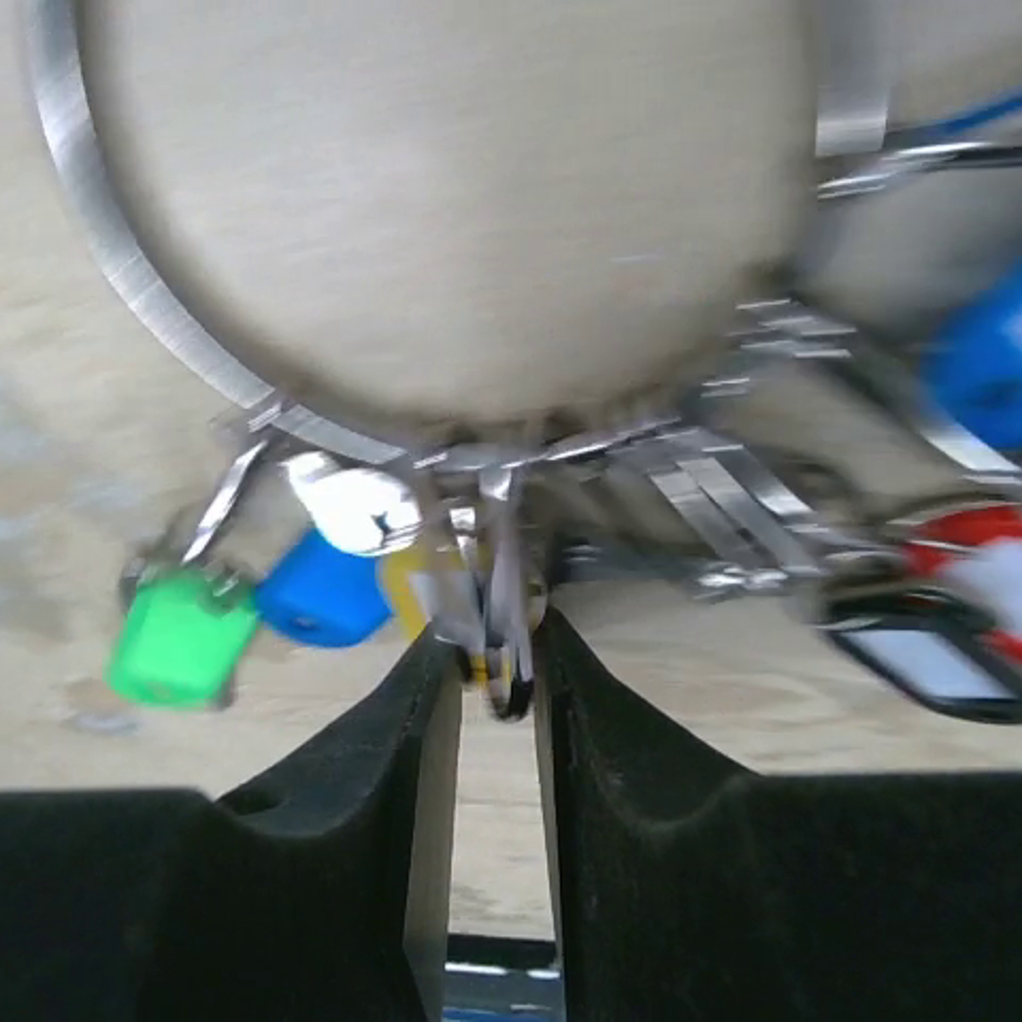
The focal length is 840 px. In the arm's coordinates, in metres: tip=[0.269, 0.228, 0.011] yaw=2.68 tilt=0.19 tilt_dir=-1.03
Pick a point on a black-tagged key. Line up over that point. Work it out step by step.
Black-tagged key: at (925, 650)
Where the gripper would land: (484, 610)
Error right in the picture ≈ 0.072 m
Error up in the picture ≈ 0.008 m (measured parallel to the ground, though from here the point appears below the landing spot)
Picture right, in the arm's axes = (cos(yaw), sin(yaw)) = (cos(2.68), sin(2.68)) = (-0.895, 0.445)
Picture up, in the arm's axes = (-sin(yaw), cos(yaw)) = (-0.445, -0.895)
Move = error right · picture right + error up · picture up = 0.072 · (-0.895, 0.445) + 0.008 · (-0.445, -0.895) = (-0.068, 0.025) m
Target = tip + move = (0.269, 0.228) + (-0.068, 0.025) = (0.201, 0.253) m
Length of the move = √((-0.068)² + 0.025²) = 0.072 m
Lined up before the move (within 0.02 m)? 0.072 ≥ 0.02, so no
